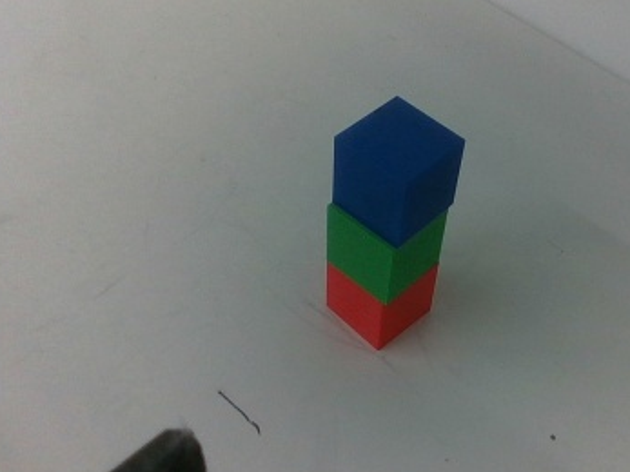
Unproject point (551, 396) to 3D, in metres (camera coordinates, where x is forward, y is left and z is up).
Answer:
(0.501, -0.148, -0.101)

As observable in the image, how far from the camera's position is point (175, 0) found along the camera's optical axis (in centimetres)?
73.7

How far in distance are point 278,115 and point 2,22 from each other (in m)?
0.24

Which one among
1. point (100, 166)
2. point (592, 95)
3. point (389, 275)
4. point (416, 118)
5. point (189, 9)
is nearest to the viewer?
point (416, 118)

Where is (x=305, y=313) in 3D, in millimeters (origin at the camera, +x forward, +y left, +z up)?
(539, 6, -50)

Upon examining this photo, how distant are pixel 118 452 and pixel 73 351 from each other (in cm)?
7.6

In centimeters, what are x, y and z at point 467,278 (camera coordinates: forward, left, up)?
(55.7, -10.5, -2.9)

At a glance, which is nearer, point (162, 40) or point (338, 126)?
point (338, 126)

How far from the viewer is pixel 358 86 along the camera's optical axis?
676 millimetres

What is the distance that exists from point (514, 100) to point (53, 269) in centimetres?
37.4

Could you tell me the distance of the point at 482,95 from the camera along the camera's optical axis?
2.206ft

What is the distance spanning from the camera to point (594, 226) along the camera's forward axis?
58.7cm

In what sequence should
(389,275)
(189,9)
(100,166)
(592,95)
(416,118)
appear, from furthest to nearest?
(189,9)
(592,95)
(100,166)
(389,275)
(416,118)

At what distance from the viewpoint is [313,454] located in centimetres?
47.7

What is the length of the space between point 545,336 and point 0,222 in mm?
373

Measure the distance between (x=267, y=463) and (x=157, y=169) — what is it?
24.4 centimetres

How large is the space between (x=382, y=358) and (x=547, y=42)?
35.8cm

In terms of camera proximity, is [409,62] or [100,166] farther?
[409,62]

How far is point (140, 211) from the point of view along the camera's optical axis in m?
0.59

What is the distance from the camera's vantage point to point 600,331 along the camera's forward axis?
532 millimetres

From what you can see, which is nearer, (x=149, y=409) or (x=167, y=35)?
(x=149, y=409)

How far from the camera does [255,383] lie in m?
0.51

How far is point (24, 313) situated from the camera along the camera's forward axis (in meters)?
0.54
